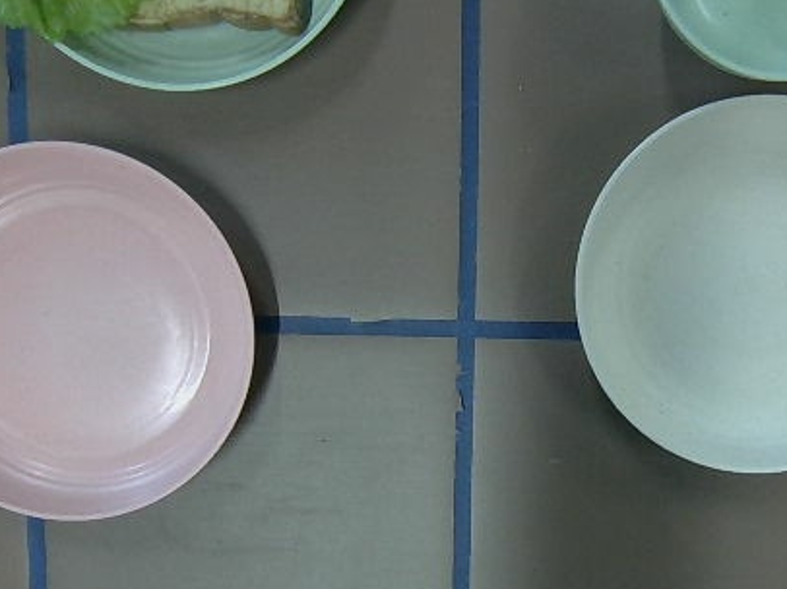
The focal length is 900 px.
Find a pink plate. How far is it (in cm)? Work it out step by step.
Location: (76, 326)
Edges: (75, 144), (75, 518)
Size in pixels = 518 − 144 = 374 px
Physical size ≈ 20.0 cm
Depth = focal length × physical size / size in pixels = 900 × 20.0 / 374 = 48.1 cm
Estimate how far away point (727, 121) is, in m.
0.473
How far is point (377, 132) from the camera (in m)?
0.490
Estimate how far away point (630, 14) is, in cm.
48.5
